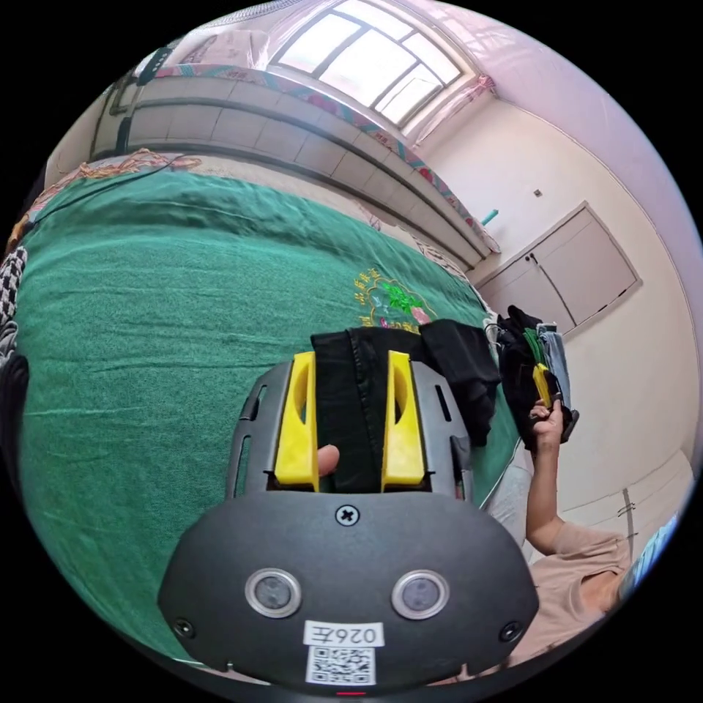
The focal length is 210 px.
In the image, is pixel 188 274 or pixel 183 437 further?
pixel 188 274

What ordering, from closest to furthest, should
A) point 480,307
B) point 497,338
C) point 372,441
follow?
point 372,441, point 497,338, point 480,307

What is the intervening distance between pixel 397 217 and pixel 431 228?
50.2 cm

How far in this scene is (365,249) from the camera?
1.887ft

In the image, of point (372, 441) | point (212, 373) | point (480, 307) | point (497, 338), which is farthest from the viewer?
point (480, 307)

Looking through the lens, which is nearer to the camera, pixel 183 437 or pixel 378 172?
pixel 183 437

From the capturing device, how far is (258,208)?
0.387 metres

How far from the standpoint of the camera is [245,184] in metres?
0.392

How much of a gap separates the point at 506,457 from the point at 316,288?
780 mm

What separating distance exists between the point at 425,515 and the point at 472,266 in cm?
362.6

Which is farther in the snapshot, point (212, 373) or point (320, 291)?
point (320, 291)

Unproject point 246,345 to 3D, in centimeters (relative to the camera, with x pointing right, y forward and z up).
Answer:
(-14.6, 25.7, 1.6)

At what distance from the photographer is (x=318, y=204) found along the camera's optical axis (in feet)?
1.766

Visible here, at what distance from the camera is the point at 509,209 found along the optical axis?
2.112 metres

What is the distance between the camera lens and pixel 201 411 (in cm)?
19.0

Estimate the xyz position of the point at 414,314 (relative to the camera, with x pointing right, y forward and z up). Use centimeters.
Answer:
(17.6, 57.6, 12.4)

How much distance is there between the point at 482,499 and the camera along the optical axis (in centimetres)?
38.2

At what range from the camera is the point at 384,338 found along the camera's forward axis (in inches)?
14.71

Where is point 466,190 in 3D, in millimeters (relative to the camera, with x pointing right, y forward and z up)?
(1915, 2492, 2840)

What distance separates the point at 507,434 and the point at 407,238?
102.3cm

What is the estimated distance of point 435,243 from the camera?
6.893 feet

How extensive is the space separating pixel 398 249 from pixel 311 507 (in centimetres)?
83.8

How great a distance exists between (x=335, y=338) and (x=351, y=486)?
0.687 feet
